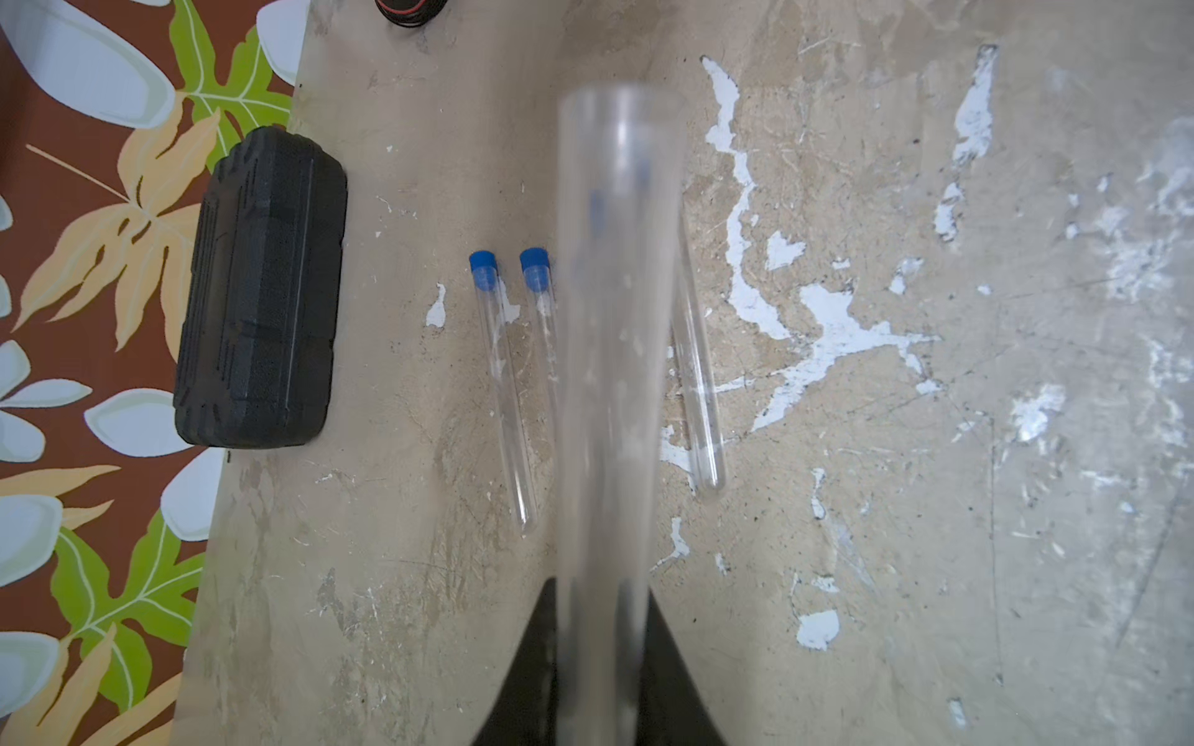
Prompt: will need to grip the black case seen at (259, 327), how wide is it
I need it in mm. Just the number.
Response: 135

Prompt: Which of the black case seen at (259, 327) and the test tube seen at (512, 441) is the camera farther from?
Response: black case

Prompt: how long the black case seen at (259, 327) is in mm? Just the number.
Response: 241

